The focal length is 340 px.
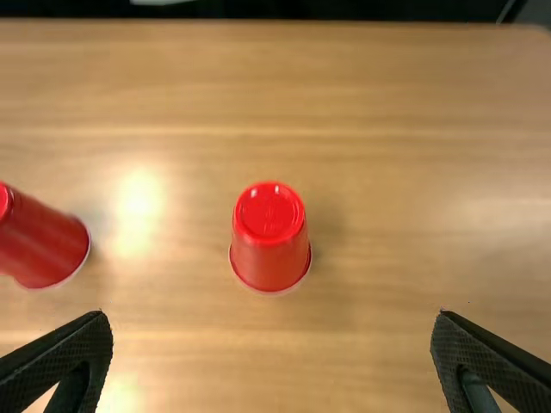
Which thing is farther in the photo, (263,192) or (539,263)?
(539,263)

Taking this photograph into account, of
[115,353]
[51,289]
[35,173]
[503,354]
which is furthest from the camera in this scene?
[35,173]

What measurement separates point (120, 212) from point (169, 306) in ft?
0.447

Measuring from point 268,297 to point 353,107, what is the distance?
11.64 inches

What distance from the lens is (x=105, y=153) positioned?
452 millimetres

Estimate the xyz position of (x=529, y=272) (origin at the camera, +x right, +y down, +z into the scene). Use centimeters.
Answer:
(29.7, 7.4, 37.7)

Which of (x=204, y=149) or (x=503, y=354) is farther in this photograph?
(x=204, y=149)

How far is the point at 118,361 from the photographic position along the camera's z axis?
1.119ft

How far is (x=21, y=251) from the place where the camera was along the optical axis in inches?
12.74

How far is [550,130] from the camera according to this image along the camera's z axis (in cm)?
46.1

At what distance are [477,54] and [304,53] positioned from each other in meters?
0.275

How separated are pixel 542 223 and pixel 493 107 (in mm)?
183

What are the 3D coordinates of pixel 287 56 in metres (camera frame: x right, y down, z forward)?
(0.027, -0.240, 0.526)

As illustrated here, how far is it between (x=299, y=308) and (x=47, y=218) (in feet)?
0.921

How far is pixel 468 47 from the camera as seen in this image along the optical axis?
0.532m

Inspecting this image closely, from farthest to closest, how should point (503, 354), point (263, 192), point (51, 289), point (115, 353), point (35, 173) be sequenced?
point (35, 173), point (51, 289), point (115, 353), point (263, 192), point (503, 354)

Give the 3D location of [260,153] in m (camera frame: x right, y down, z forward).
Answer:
(-0.013, -0.073, 0.449)

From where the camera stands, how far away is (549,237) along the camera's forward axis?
0.395m

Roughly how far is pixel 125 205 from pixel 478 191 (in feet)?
1.466

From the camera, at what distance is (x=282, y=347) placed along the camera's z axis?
0.346m

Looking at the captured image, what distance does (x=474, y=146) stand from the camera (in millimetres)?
451

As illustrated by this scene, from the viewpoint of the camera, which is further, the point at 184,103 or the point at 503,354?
the point at 184,103

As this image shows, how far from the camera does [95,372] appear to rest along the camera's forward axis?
0.285ft
